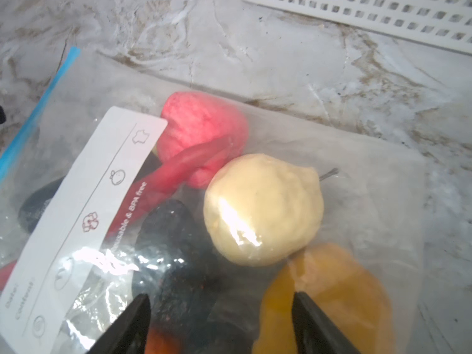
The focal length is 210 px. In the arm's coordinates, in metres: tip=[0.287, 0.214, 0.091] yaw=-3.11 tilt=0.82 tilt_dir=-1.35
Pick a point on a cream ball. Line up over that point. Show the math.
Cream ball: pixel (261, 209)
Going straight down, the gripper lands at: (239, 285)
Gap right in the image ~ 0.021 m
Gap up in the image ~ 0.040 m
Image right, in the arm's axes = (cos(yaw), sin(yaw)) = (cos(-3.11), sin(-3.11)) = (-1.000, -0.032)
Image up, in the arm's axes = (-sin(yaw), cos(yaw)) = (0.032, -1.000)
Move = gap right * image right + gap up * image up = 0.021 * (-1.000, -0.032) + 0.040 * (0.032, -1.000) = (-0.020, -0.041) m
Target = tip + move = (0.287, 0.214) + (-0.020, -0.041) = (0.267, 0.173) m
Distance to move = sqrt((-0.020)**2 + (-0.041)**2) = 0.046 m
Lined up to begin with (within 0.02 m)? 0.046 >= 0.02, so no
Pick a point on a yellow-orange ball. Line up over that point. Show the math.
Yellow-orange ball: pixel (336, 297)
Going straight down, the gripper lands at: (239, 285)
Gap right in the image ~ 0.053 m
Gap up in the image ~ 0.001 m
Image right, in the arm's axes = (cos(yaw), sin(yaw)) = (cos(-3.11), sin(-3.11)) = (-1.000, -0.032)
Image up, in the arm's axes = (-sin(yaw), cos(yaw)) = (0.032, -1.000)
Move = gap right * image right + gap up * image up = 0.053 * (-1.000, -0.032) + 0.001 * (0.032, -1.000) = (-0.053, -0.003) m
Target = tip + move = (0.287, 0.214) + (-0.053, -0.003) = (0.234, 0.211) m
Distance to move = sqrt((-0.053)**2 + (-0.003)**2) = 0.053 m
Lined up to begin with (within 0.02 m)? 0.053 >= 0.02, so no
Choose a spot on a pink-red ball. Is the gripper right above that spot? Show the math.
Pink-red ball: pixel (202, 127)
Going straight down, the gripper lands at: (239, 285)
Gap right in the image ~ -0.012 m
Gap up in the image ~ 0.091 m
Image right, in the arm's axes = (cos(yaw), sin(yaw)) = (cos(-3.11), sin(-3.11)) = (-1.000, -0.032)
Image up, in the arm's axes = (-sin(yaw), cos(yaw)) = (0.032, -1.000)
Move = gap right * image right + gap up * image up = -0.012 * (-1.000, -0.032) + 0.091 * (0.032, -1.000) = (0.015, -0.091) m
Target = tip + move = (0.287, 0.214) + (0.015, -0.091) = (0.302, 0.123) m
Distance to move = sqrt(0.015**2 + (-0.091)**2) = 0.092 m
Lined up (within 0.02 m)? 0.092 >= 0.02, so no
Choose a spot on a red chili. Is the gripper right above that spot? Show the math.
Red chili: pixel (186, 163)
Going straight down, the gripper lands at: (239, 285)
Gap right in the image ~ -0.021 m
Gap up in the image ~ 0.067 m
Image right, in the arm's axes = (cos(yaw), sin(yaw)) = (cos(-3.11), sin(-3.11)) = (-1.000, -0.032)
Image up, in the arm's axes = (-sin(yaw), cos(yaw)) = (0.032, -1.000)
Move = gap right * image right + gap up * image up = -0.021 * (-1.000, -0.032) + 0.067 * (0.032, -1.000) = (0.023, -0.066) m
Target = tip + move = (0.287, 0.214) + (0.023, -0.066) = (0.310, 0.148) m
Distance to move = sqrt(0.023**2 + (-0.066)**2) = 0.070 m
Lined up (within 0.02 m)? 0.070 >= 0.02, so no
